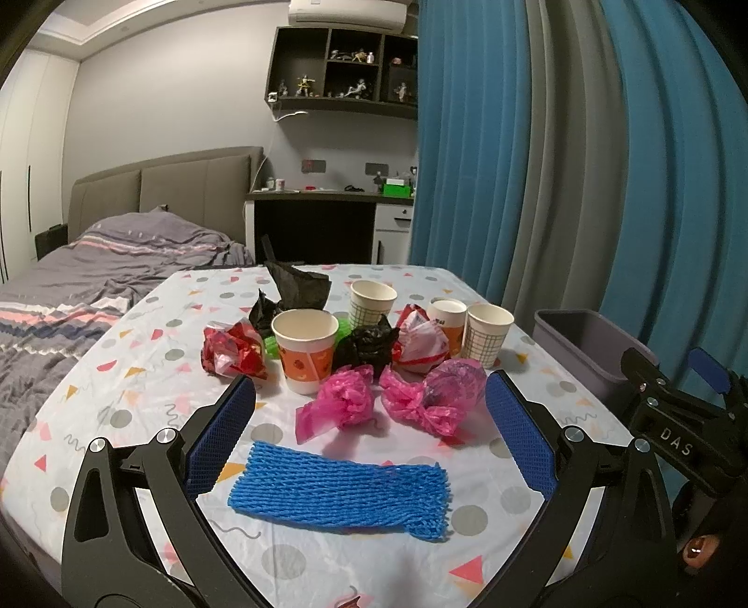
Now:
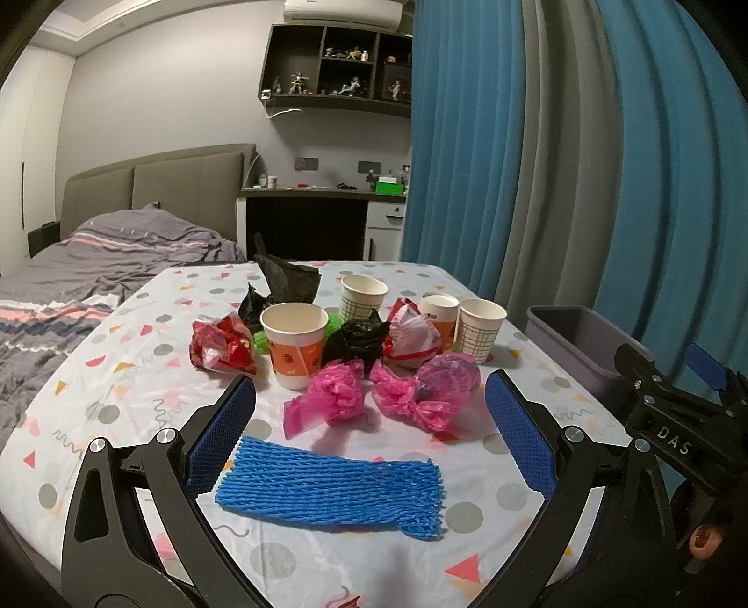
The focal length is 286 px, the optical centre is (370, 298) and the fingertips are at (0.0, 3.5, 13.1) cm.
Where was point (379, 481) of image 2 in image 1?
[388, 485]
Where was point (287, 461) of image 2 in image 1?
[298, 465]
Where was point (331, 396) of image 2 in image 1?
[341, 402]
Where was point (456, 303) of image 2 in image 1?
[464, 309]
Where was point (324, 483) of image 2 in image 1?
[334, 487]
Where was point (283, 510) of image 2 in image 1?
[293, 513]
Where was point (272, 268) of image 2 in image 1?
[282, 275]
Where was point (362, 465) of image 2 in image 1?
[370, 468]
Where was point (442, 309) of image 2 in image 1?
[451, 315]
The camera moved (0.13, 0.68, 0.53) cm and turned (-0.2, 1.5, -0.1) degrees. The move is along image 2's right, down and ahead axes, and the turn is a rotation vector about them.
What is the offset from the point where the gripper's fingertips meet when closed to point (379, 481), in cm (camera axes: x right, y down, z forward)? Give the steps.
Match in image 1: (388, 485)
Lens distortion: too large to triangulate
Estimated depth ≈ 19.5 cm
Right of the camera ≈ 0.8 cm
Down from the camera ≈ 14.7 cm
From the fingertips = (right, down, depth) - fingertips = (0.8, 14.7, 19.5) - (0.0, 3.5, 13.1) = (0.8, 11.2, 6.4) cm
Would closing now pinch that exact spot? no
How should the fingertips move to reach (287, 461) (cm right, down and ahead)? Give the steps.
Match in image 1: (298, 465)
Lens distortion: too large to triangulate
Estimated depth ≈ 20.7 cm
Right of the camera ≈ -7.0 cm
Down from the camera ≈ 13.8 cm
From the fingertips = (right, down, depth) - fingertips = (-7.0, 13.8, 20.7) - (0.0, 3.5, 13.1) = (-7.0, 10.3, 7.6) cm
Would closing now pinch that exact spot? no
